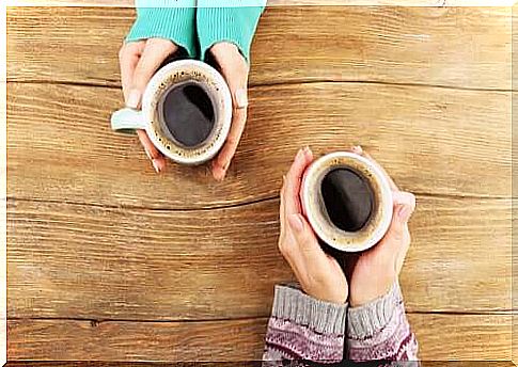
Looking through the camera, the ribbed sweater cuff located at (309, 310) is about 1.59 m away.
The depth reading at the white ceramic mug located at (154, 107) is 1.57 m.
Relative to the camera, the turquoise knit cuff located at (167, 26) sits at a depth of 1.60 m.
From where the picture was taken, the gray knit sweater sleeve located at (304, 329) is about 1.60 m away.
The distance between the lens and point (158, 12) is 1.60 m.
